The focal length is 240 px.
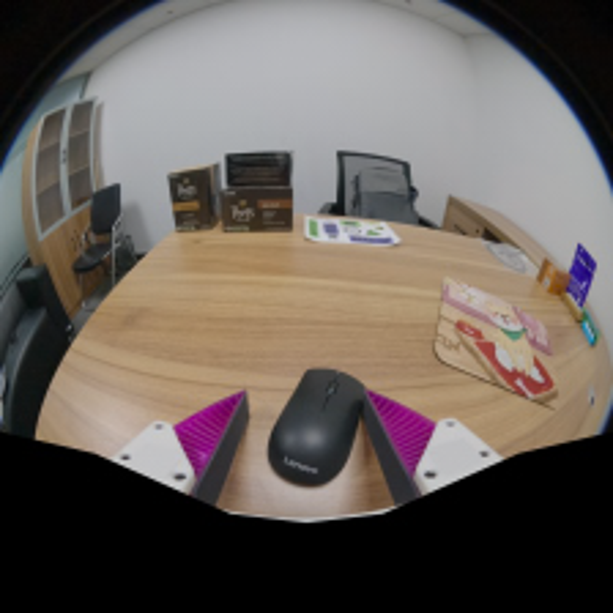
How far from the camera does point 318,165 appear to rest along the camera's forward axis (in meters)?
1.423

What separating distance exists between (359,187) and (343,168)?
16.8cm

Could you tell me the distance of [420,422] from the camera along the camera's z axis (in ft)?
0.348

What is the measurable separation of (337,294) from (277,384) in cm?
15.7

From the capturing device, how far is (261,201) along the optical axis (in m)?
0.434

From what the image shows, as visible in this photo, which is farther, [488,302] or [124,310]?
[488,302]

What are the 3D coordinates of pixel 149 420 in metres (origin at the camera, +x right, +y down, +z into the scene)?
(-0.145, 0.106, 0.165)

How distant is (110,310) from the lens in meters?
0.272

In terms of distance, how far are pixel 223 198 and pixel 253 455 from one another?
44.1cm

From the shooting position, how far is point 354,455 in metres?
0.161

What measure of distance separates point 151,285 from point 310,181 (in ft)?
4.781

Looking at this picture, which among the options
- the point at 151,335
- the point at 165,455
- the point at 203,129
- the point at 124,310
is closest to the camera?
the point at 165,455

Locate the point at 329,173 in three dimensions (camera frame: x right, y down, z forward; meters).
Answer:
(0.156, -0.896, 1.455)

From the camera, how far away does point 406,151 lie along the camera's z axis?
129.1 centimetres

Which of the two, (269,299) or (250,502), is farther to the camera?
(269,299)

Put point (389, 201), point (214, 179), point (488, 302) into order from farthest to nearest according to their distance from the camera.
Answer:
point (389, 201) > point (214, 179) > point (488, 302)

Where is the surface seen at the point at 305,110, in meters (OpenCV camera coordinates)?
(-0.011, -1.267, 1.169)

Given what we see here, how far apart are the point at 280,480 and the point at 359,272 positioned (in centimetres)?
30.9

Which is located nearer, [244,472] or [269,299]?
[244,472]

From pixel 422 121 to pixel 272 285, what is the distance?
5.578 ft

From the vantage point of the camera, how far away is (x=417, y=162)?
1327mm

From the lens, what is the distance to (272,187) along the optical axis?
0.422 metres

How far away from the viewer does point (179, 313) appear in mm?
279
